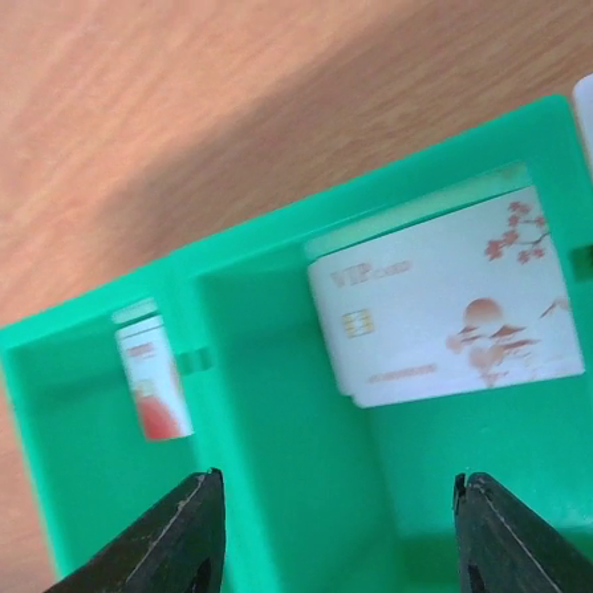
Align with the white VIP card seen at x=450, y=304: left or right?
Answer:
With the gripper as reference, the white VIP card seen at x=450, y=304 sits to the right.
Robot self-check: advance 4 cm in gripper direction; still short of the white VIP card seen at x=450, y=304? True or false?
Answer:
true
